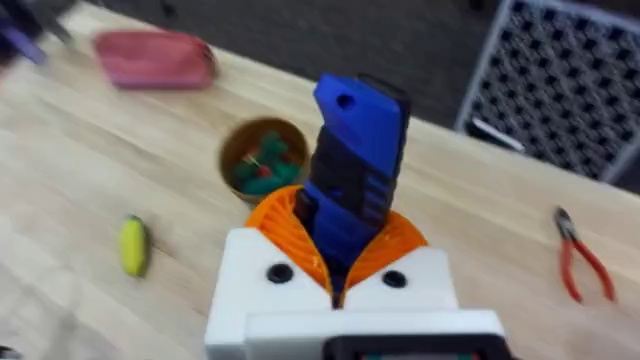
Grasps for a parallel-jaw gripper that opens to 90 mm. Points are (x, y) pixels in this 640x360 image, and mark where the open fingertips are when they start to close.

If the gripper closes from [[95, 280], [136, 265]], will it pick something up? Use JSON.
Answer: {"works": false, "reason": "finger_hits_object"}

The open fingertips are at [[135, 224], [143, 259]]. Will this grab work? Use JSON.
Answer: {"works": false, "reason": "finger_hits_object"}

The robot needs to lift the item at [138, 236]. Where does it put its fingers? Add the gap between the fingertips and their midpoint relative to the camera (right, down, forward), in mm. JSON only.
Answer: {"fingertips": [[116, 259], [158, 232]], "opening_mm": 73, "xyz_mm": [-296, 114, 580]}

